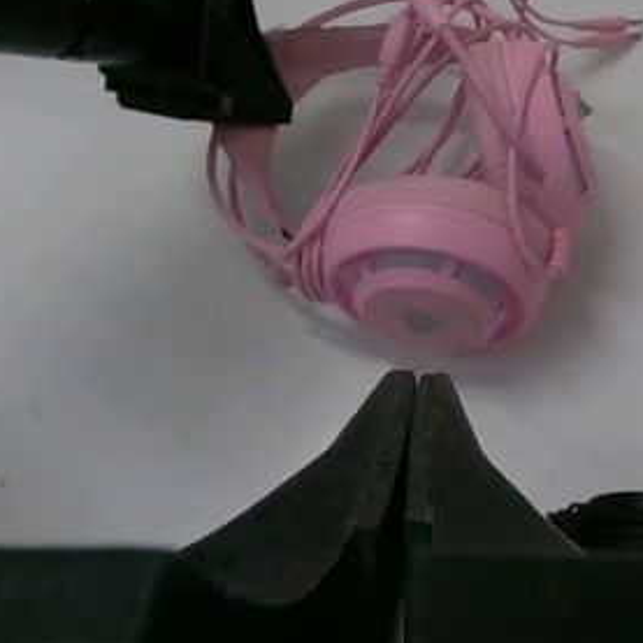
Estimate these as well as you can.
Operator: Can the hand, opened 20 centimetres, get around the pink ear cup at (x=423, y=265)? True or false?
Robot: true
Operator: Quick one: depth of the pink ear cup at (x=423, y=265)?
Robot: around 385 millimetres
